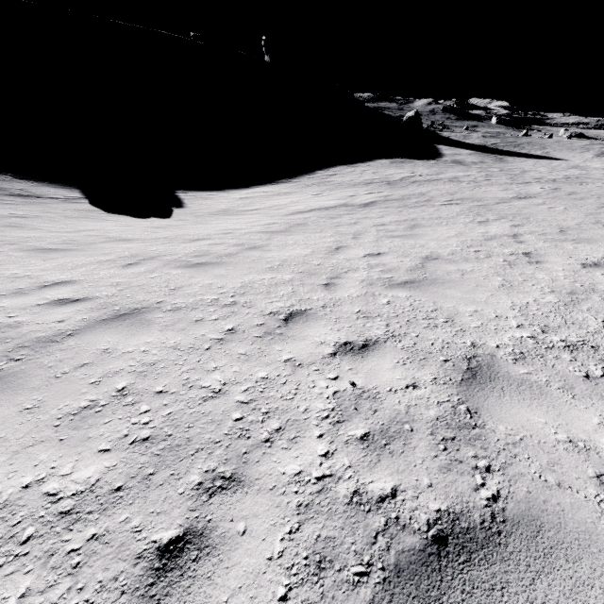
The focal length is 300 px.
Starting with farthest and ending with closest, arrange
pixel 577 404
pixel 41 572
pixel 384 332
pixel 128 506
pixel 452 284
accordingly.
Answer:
pixel 452 284
pixel 384 332
pixel 577 404
pixel 128 506
pixel 41 572

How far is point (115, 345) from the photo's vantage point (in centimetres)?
325

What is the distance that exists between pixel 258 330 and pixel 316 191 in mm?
19383

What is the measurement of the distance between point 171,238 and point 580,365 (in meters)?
9.44

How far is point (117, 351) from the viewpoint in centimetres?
315

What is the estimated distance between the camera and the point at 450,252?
6930 millimetres

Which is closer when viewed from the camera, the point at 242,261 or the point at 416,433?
the point at 416,433

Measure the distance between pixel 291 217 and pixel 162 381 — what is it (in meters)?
11.3

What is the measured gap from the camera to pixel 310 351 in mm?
3264

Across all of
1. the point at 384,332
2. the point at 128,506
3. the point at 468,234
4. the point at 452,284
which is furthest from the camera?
the point at 468,234

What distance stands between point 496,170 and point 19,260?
35435 mm

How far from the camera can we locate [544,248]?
707 centimetres

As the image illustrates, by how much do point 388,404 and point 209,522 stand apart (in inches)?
60.2

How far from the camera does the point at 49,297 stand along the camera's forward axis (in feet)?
14.7

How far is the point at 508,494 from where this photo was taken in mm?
1803

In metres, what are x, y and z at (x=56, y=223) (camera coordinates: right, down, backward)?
(-8.68, -2.78, -10.66)

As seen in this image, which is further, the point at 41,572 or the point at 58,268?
the point at 58,268

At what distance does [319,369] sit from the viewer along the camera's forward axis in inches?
116

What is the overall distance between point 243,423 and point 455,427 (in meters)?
1.60

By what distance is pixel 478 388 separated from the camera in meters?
2.68

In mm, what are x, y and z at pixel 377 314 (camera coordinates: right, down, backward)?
(1036, 174, -4117)

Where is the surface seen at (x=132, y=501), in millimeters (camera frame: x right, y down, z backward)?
(-977, 1151, -1741)

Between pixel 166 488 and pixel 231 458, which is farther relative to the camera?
pixel 231 458
